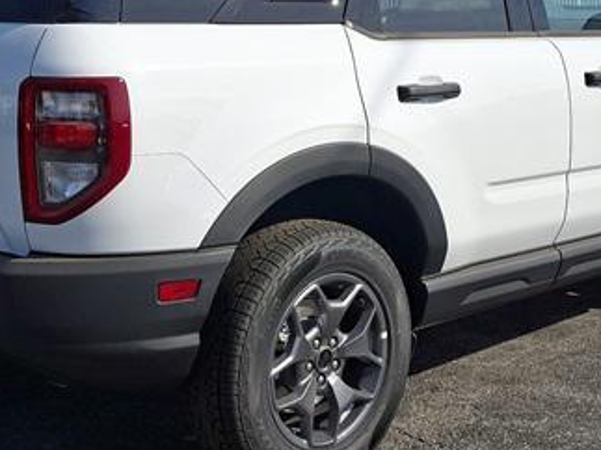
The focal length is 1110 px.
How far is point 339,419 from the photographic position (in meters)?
3.46

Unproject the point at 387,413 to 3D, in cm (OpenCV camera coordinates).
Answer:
(28, 60, 358)

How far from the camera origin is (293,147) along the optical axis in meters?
3.17

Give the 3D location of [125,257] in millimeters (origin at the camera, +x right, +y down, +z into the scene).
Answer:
(-455, 84, 2895)

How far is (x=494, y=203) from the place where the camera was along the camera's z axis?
3.87 m

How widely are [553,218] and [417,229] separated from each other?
2.47ft

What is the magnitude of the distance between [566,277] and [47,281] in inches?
86.5

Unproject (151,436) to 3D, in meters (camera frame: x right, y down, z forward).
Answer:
(-0.51, 0.72, 3.82)

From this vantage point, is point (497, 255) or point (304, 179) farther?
point (497, 255)

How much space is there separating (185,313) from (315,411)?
0.64m

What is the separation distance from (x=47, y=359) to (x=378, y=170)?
3.74ft

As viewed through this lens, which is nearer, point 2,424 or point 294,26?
point 294,26

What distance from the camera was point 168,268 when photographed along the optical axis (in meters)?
2.93

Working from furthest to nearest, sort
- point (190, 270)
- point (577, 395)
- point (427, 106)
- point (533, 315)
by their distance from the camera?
point (533, 315), point (577, 395), point (427, 106), point (190, 270)

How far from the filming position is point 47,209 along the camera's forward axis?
2861mm

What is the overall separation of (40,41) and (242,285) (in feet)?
2.81

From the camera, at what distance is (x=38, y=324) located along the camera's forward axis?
287cm

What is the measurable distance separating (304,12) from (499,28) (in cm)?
95

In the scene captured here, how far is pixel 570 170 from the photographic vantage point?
4.17 metres

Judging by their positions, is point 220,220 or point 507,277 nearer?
point 220,220

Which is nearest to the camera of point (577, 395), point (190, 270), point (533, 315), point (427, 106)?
point (190, 270)

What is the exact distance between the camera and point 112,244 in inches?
113

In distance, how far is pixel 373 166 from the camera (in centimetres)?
338
